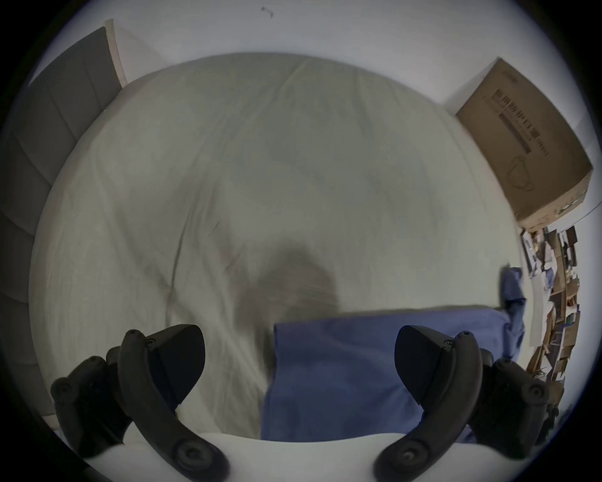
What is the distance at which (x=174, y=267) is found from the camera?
128 mm

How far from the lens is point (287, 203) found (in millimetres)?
164

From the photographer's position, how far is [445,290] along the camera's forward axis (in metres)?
0.163

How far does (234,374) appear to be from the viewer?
0.357ft

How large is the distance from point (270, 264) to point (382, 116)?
0.342 meters

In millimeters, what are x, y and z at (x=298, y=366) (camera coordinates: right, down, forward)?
(-2, 99, 118)

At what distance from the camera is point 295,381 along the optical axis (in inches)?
4.47

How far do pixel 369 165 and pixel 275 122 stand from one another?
13.8 cm

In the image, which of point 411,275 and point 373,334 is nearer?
point 373,334

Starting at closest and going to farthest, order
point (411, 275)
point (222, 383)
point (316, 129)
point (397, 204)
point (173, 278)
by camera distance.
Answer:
point (222, 383)
point (173, 278)
point (411, 275)
point (397, 204)
point (316, 129)

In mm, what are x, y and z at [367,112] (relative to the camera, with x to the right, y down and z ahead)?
(123, -238, 259)

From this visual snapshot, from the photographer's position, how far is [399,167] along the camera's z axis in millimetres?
215

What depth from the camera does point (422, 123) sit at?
304mm

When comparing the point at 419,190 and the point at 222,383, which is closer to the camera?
the point at 222,383

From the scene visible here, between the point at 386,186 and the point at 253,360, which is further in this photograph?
the point at 386,186

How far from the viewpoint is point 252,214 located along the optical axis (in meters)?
0.156

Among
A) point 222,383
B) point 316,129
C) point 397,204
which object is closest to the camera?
point 222,383

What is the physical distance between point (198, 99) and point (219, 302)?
335mm

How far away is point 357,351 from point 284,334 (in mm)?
65

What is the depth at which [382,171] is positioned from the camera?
20.4cm

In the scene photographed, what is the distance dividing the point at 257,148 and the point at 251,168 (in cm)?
3.4

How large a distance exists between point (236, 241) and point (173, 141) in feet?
0.590

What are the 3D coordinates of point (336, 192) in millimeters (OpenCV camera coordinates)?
(37, -51, 178)
